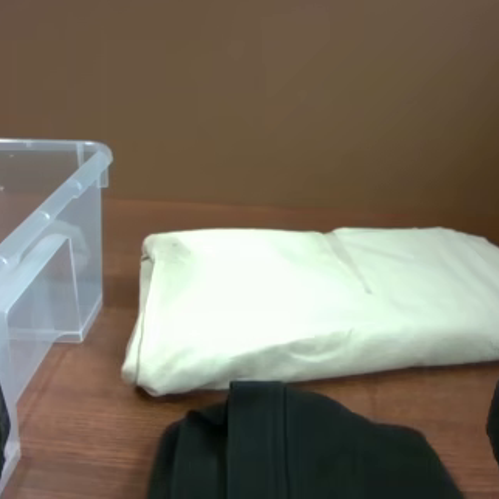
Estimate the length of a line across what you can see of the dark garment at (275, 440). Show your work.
Physical size ≈ 14.8 cm
Endpoints: (161, 440), (425, 440)
Apparent size = 425 - 161 = 264 px
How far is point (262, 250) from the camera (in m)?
0.438
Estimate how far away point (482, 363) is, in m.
0.379
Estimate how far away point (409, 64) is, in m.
0.557
